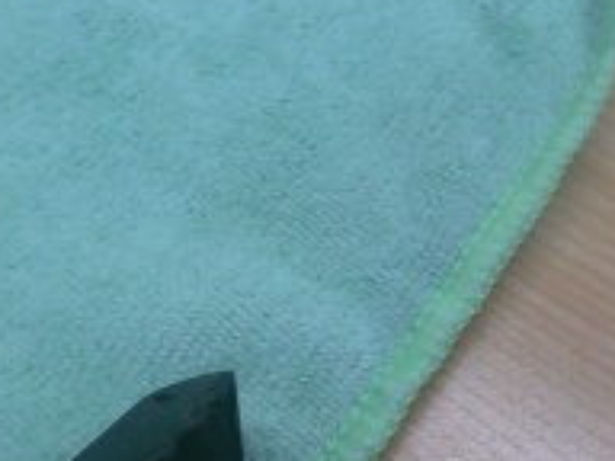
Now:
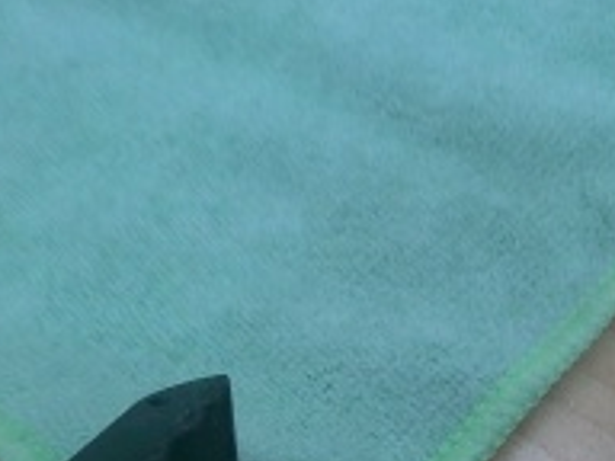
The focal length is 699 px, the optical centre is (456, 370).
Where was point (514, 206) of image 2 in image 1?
hidden
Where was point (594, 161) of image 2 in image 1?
[259, 347]
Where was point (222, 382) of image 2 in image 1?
on the gripper
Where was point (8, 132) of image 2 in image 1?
out of view
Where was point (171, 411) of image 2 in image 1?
on the gripper
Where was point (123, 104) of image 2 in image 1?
out of view
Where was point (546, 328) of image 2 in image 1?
out of view
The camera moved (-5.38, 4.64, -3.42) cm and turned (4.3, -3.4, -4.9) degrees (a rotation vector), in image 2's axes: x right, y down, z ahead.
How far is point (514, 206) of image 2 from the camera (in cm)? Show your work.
Match in image 1: hidden, so can't triangulate
Depth by eye ~ 14.2 cm
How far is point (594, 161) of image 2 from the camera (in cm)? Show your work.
Match in image 1: (259, 347)
Lens distortion: small
With the camera's turn undone = (259, 347) rotated by (-4.3, 3.4, 4.9) degrees = (304, 385)
Shift in x = 304 - 594 = -290 px
Pixels from centre = 304 - 456 = -152 px
Depth = (focal length * move right - pixels from centre * move ahead) / shift = (699 * (-5.38) - (-152) * (-3.42)) / (-290) = (-3760.62 - 519.84) / (-290) = -4280.46 / (-290) = 14.8 cm
